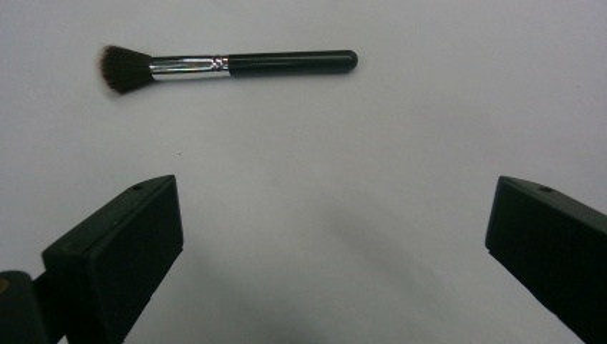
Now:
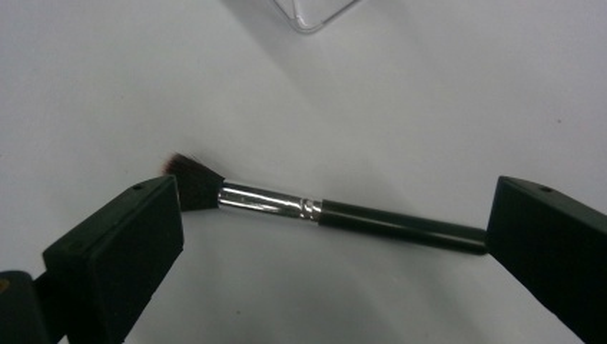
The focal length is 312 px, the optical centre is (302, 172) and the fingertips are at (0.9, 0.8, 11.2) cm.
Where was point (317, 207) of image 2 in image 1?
[225, 57]
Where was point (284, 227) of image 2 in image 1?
[205, 81]
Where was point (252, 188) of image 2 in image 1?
[174, 56]
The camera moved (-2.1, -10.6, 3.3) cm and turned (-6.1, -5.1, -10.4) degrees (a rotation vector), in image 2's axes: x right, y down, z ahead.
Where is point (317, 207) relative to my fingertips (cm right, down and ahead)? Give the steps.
Match in image 1: (225, 57)
Lens distortion: small
Corrected for the turn = (225, 57) rotated by (6.1, 5.1, 10.4) degrees = (276, 10)
Parallax in y = 10 − 207 = -197 px
Pixels from centre = 10 − 172 = -162 px
Depth = (focal length × move down − pixels from centre × move ahead) ÷ parallax = (312 × (-10.6) − (-162) × 3.3) ÷ (-197) = (-3307.2 − (-534.6)) ÷ (-197) = -2772.6 ÷ (-197) = 14.1 cm
Right of the camera = (x − centre x) × depth ÷ focal length = (317 − 302) × 14.1 ÷ 312 = 0.7 cm
Down from the camera = (y − centre y) × depth ÷ focal length = (207 − 172) × 14.1 ÷ 312 = 1.6 cm
Offset = (right, down, depth) − fingertips = (0.7, 1.6, 14.1) − (0.9, 0.8, 11.2) = (-0.2, 0.8, 2.9) cm
Between the fingers? no
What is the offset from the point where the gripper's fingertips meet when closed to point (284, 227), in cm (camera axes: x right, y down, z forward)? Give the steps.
Match in image 1: (205, 81)
Lens distortion: small
Corrected for the turn = (205, 81) rotated by (6.1, 5.1, 10.4) degrees = (253, 32)
Parallax in y = 32 − 227 = -195 px
Pixels from centre = 32 − 172 = -140 px
Depth = (focal length × move down − pixels from centre × move ahead) ÷ parallax = (312 × (-10.6) − (-140) × 3.3) ÷ (-195) = (-3307.2 − (-462)) ÷ (-195) = -2845.2 ÷ (-195) = 14.6 cm
Right of the camera = (x − centre x) × depth ÷ focal length = (284 − 302) × 14.6 ÷ 312 = -0.8 cm
Down from the camera = (y − centre y) × depth ÷ focal length = (227 − 172) × 14.6 ÷ 312 = 2.6 cm
Offset = (right, down, depth) − fingertips = (-0.8, 2.6, 14.6) − (0.9, 0.8, 11.2) = (-1.7, 1.8, 3.4) cm
Between the fingers? no
